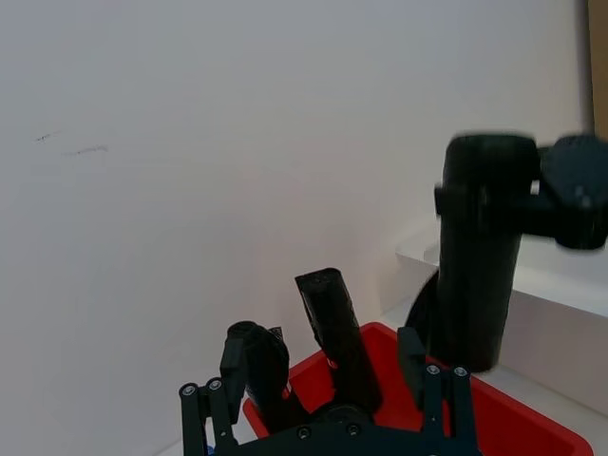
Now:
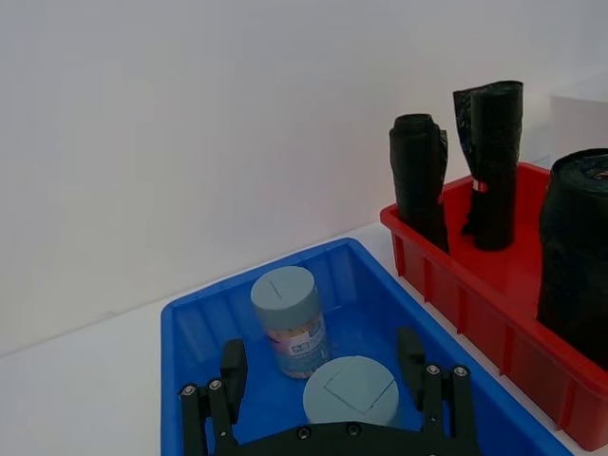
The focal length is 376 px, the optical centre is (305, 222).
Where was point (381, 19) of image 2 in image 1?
[228, 216]
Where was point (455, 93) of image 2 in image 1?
[296, 278]
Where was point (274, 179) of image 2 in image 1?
[147, 377]
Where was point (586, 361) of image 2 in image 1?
out of view
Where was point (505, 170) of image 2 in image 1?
[348, 347]
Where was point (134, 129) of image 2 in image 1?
out of view
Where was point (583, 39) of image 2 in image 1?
[419, 190]
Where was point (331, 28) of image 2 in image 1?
[181, 233]
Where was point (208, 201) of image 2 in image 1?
[76, 418]
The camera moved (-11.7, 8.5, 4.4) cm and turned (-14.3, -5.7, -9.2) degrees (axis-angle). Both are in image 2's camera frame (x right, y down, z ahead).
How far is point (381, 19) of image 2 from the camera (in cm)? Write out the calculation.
In image 1: (228, 216)
Lens distortion: small
With the camera's turn undone = (228, 216) rotated by (14.3, 5.7, 9.2) degrees = (274, 111)
Parallax in x = 274 − 381 = -107 px
Pixels from centre = 274 − 305 = -31 px
Depth = (focal length × move right − pixels from centre × move ahead) ÷ parallax = (376 × (-11.7) − (-31) × 4.4) ÷ (-107) = (-4399.2 − (-136.4)) ÷ (-107) = -4262.8 ÷ (-107) = 39.8 cm
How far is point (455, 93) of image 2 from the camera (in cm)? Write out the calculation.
In image 1: (296, 278)
Lens distortion: small
With the camera's turn undone = (296, 278) rotated by (14.3, 5.7, 9.2) degrees = (332, 185)
Parallax in x = 332 − 455 = -123 px
Pixels from centre = 332 − 305 = 27 px
Depth = (focal length × move right − pixels from centre × move ahead) ÷ parallax = (376 × (-11.7) − 27 × 4.4) ÷ (-123) = (-4399.2 − 118.8) ÷ (-123) = -4518 ÷ (-123) = 36.7 cm
